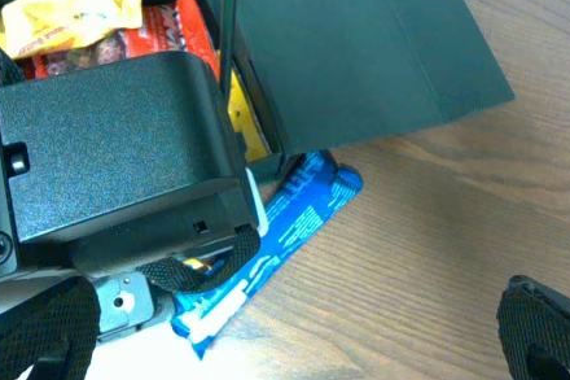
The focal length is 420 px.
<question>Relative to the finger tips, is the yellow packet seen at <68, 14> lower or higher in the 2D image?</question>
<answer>Higher.</answer>
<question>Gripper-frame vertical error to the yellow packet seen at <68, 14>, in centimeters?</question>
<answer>3.8 centimeters up.</answer>
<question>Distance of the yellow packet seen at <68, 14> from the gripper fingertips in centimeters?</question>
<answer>Roughly 31.0 centimeters.</answer>
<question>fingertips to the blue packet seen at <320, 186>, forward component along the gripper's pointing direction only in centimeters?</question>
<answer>Roughly 21.0 centimeters.</answer>
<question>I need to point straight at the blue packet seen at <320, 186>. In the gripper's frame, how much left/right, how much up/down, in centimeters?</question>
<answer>2.0 centimeters right / 8.2 centimeters down.</answer>
